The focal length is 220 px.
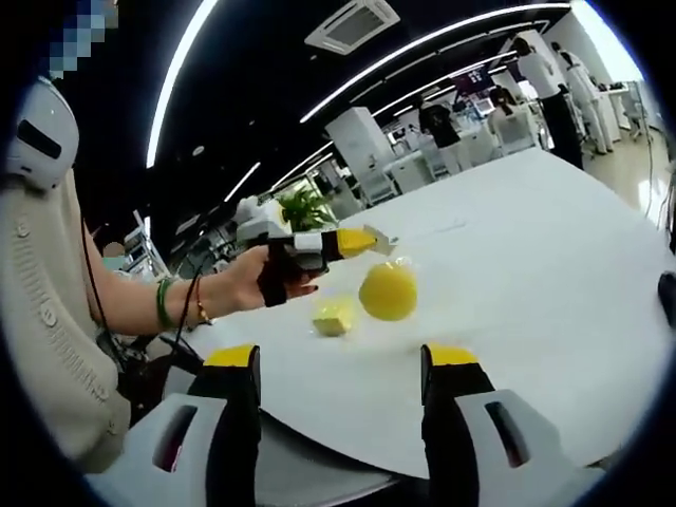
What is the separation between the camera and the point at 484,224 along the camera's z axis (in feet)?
1.576

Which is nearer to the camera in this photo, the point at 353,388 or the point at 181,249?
the point at 353,388

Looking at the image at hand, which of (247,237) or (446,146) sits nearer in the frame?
(247,237)

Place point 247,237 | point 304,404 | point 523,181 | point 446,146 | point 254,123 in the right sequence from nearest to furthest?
point 247,237 → point 304,404 → point 523,181 → point 446,146 → point 254,123

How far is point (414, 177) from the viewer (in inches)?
122.52

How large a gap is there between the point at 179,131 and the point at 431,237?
3.651 metres

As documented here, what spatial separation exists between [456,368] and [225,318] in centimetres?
117.8

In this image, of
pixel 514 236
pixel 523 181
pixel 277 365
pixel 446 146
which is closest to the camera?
pixel 514 236

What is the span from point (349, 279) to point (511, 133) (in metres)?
2.358

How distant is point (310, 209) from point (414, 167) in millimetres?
2631

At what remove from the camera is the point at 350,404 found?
272 mm

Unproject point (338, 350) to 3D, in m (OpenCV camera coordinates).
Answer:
(-0.002, 0.194, 0.402)

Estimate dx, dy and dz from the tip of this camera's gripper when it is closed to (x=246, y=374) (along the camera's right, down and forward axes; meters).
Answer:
(-0.050, -0.003, -0.051)

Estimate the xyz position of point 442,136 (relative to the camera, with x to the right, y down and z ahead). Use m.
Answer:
(1.301, -1.441, 2.356)

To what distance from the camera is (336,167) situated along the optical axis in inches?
230.54

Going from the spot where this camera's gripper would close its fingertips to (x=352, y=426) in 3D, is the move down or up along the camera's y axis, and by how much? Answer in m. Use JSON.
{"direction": "down", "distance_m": 0.184}

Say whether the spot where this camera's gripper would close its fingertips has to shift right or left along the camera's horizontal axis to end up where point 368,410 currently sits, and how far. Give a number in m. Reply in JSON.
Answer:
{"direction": "right", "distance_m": 0.028}

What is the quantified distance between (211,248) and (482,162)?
6.588 m

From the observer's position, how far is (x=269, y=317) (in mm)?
728

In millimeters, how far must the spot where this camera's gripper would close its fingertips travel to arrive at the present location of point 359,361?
257

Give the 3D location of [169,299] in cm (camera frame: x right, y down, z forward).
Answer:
(-23.4, 6.8, 23.7)

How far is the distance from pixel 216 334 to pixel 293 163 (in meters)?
5.592

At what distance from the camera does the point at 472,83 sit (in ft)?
6.850

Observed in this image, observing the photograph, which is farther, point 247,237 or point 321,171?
point 321,171

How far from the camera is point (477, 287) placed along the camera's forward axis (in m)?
0.331

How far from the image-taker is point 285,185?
225.95 inches

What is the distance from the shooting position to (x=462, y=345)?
0.257 m
